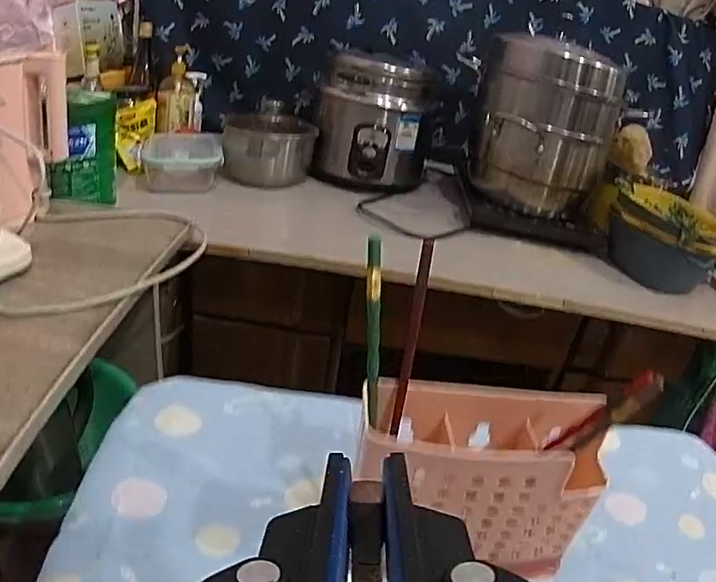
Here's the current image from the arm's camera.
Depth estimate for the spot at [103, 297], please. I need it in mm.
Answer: 541 mm
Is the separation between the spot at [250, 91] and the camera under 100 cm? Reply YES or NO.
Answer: NO
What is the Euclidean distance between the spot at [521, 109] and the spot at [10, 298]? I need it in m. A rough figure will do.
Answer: 0.83 m
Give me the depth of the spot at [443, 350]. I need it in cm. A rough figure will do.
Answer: 96 cm
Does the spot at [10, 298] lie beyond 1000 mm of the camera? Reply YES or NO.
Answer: NO
